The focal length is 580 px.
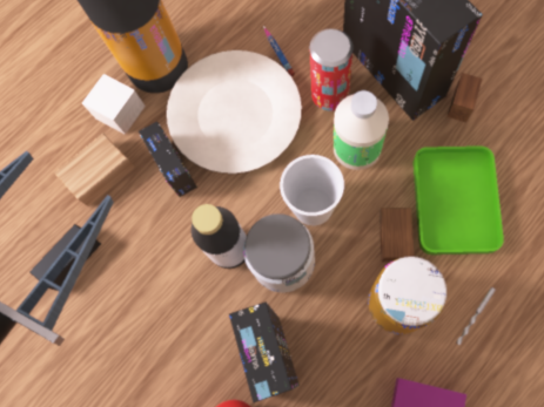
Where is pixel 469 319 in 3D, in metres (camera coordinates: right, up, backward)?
(0.253, -0.149, -0.730)

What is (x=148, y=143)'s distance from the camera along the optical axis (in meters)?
0.760

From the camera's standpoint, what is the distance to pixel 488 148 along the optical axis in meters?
0.772

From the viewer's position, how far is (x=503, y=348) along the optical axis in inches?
28.19

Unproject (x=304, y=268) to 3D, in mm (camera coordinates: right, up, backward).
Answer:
(39, -75, -678)

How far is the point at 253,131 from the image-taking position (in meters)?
0.822

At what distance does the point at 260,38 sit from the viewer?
2.844 ft

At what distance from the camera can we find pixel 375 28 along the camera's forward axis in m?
0.730

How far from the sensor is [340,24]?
0.863 meters

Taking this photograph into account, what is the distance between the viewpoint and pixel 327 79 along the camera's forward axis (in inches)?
28.81

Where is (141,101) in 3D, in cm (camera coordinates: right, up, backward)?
(-18.0, 14.3, -83.6)

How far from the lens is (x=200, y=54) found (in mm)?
867

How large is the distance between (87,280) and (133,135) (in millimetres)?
208
